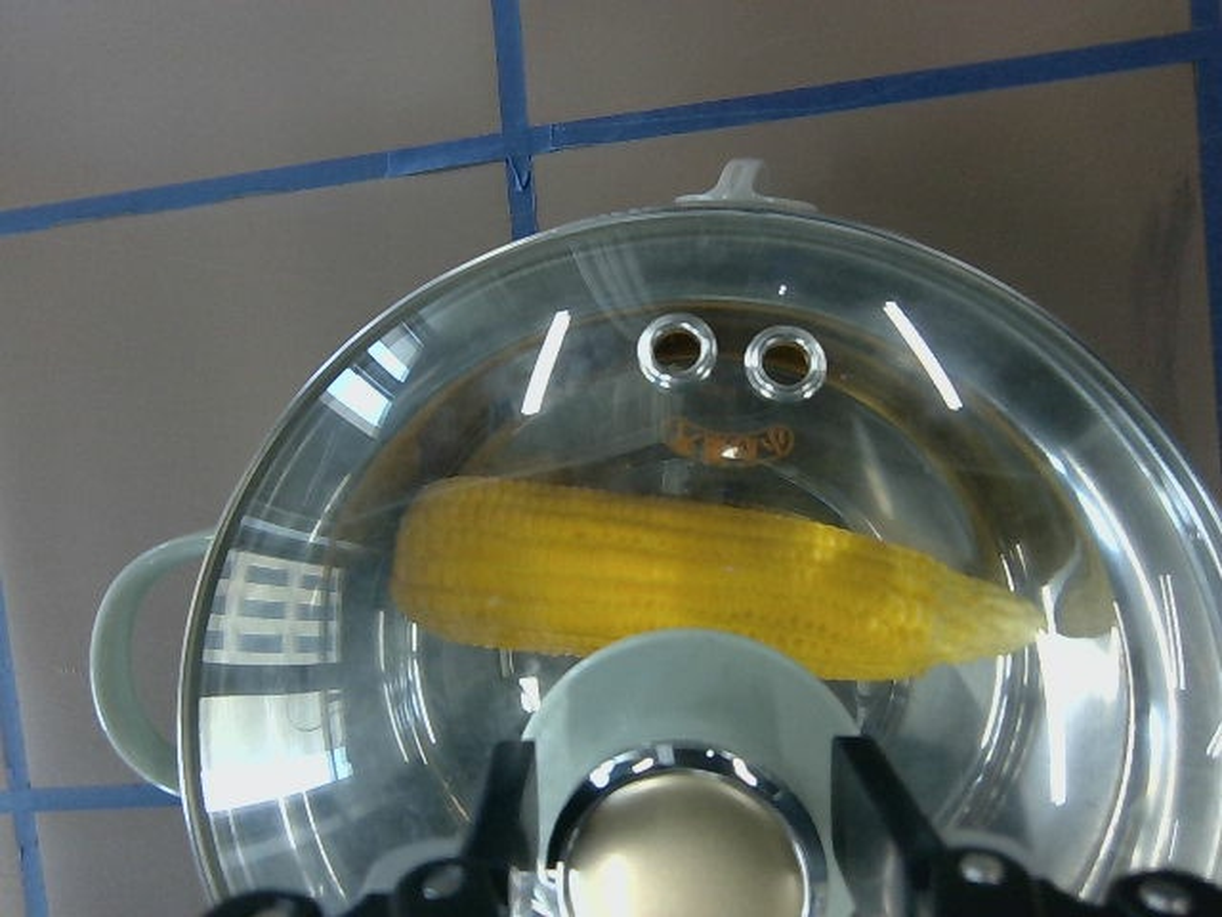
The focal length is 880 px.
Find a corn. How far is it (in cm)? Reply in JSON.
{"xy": [510, 564], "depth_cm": 23.8}
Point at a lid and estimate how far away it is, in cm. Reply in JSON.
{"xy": [774, 362], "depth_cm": 22.3}
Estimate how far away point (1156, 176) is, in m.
0.300
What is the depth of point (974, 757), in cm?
27.4
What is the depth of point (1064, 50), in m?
0.301
